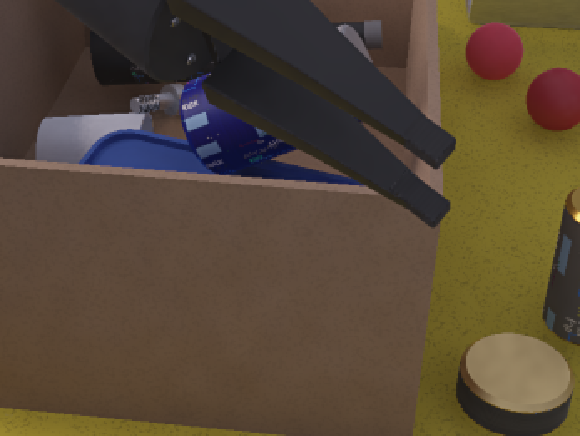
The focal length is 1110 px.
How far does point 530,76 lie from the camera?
4.249 feet

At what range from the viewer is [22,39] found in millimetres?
1075

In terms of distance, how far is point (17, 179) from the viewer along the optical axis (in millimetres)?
710

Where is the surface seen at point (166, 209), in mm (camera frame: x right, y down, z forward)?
(-80, -5, 713)

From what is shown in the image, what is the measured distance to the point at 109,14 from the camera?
45.3 cm

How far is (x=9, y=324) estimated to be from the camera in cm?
78.4

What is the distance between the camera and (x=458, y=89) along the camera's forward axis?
126.4cm

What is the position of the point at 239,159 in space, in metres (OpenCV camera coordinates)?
(-0.041, -0.048, 0.897)

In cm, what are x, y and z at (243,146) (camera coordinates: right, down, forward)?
(-3.8, -5.8, 88.5)

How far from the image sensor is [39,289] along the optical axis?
2.501 feet

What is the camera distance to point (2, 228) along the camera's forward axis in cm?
73.4

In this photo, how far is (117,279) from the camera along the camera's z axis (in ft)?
2.462
